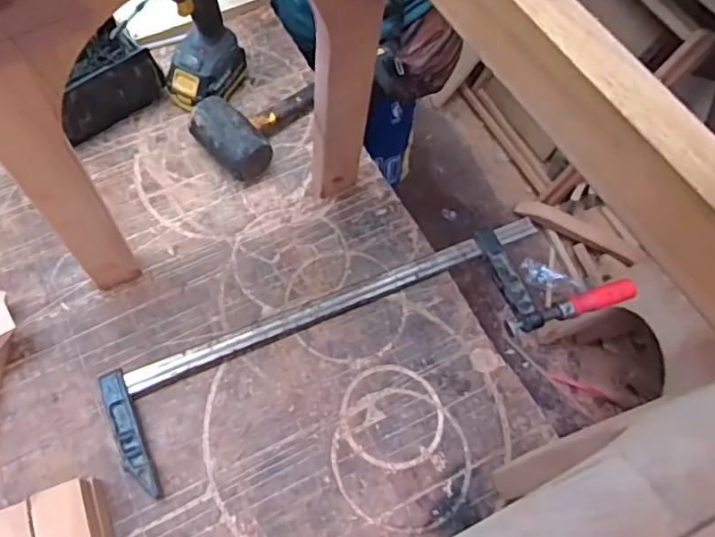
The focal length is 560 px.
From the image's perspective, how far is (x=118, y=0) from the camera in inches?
15.17

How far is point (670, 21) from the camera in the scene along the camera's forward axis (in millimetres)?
1423

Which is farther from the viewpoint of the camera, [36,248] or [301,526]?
[36,248]

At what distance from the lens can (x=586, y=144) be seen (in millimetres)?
343

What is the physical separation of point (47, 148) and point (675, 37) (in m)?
1.480

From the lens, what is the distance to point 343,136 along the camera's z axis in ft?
2.202

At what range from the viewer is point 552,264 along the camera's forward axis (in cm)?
168.2

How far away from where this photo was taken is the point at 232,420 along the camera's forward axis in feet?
2.063

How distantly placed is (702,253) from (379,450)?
0.416m

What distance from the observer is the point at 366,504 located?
0.606 metres

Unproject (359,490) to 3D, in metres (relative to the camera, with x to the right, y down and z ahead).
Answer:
(0.000, 0.241, 0.610)

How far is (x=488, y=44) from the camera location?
1.225ft

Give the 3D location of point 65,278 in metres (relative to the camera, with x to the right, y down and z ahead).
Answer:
(-0.376, 0.013, 0.679)

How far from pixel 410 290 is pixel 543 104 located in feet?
1.279

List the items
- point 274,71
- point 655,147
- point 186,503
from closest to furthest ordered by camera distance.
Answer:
point 655,147 < point 186,503 < point 274,71

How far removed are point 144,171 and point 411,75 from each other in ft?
1.618

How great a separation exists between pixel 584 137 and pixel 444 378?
0.395 m

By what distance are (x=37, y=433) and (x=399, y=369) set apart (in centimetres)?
42.7

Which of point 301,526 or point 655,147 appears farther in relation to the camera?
point 301,526

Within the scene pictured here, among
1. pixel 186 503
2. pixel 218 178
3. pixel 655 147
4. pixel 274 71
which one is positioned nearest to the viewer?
pixel 655 147

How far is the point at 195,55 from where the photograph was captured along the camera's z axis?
0.754m

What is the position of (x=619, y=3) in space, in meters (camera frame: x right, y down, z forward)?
(0.660, -0.679, 1.544)

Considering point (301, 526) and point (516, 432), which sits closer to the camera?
point (301, 526)
